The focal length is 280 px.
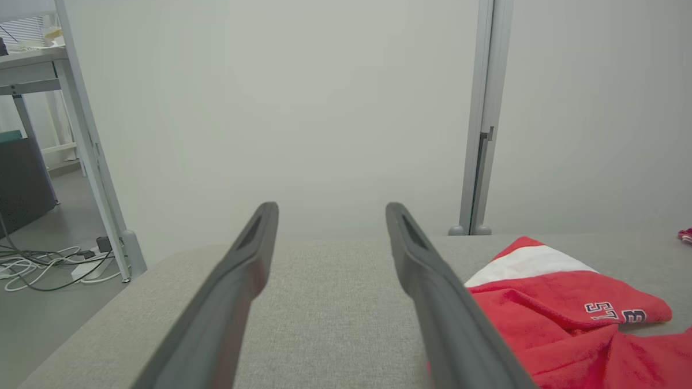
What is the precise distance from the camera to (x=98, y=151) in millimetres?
763

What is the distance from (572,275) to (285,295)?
317 millimetres

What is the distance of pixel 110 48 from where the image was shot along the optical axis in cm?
65.8

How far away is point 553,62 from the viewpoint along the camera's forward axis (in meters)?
0.64

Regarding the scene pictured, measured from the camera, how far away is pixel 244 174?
29.98 inches

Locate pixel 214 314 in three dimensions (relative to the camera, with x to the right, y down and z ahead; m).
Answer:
(-0.030, 0.027, 0.064)

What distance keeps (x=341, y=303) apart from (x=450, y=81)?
1.856 ft

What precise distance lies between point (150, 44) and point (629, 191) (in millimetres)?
1263

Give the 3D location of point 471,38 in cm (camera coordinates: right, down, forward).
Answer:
(27.9, -34.7, 62.5)

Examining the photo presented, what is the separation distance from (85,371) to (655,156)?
116.0cm

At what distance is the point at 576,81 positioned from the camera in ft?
2.12

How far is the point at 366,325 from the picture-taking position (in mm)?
298

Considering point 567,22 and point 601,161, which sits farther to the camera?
point 601,161

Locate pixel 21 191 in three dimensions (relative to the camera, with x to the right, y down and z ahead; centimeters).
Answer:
(-175.4, -1.6, 141.9)

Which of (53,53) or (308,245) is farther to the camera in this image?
(53,53)

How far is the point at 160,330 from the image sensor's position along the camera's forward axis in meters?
0.31

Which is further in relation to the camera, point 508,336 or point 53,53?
point 53,53

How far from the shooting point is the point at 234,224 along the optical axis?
2.677ft

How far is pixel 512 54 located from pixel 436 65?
16.9 cm

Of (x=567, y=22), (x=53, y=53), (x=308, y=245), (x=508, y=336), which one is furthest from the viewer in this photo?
(x=53, y=53)

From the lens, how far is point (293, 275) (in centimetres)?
39.5

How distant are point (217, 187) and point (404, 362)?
68.5 centimetres

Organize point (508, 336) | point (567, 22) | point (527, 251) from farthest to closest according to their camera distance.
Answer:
1. point (567, 22)
2. point (527, 251)
3. point (508, 336)
